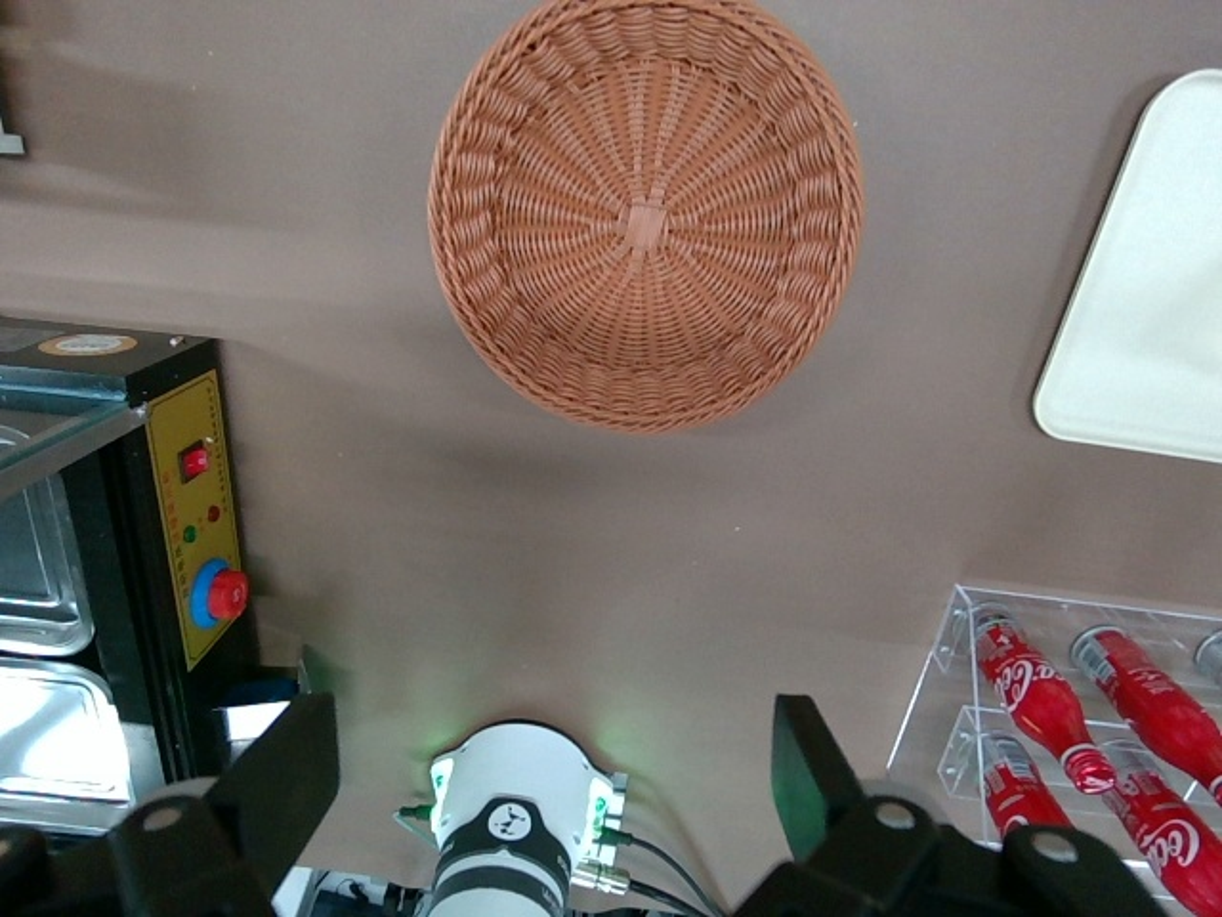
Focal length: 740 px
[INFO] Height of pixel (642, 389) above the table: 3.2 cm
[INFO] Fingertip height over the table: 45.1 cm
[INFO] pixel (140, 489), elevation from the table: 12.7 cm
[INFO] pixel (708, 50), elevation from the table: 2.6 cm
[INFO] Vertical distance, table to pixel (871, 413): 0.0 cm
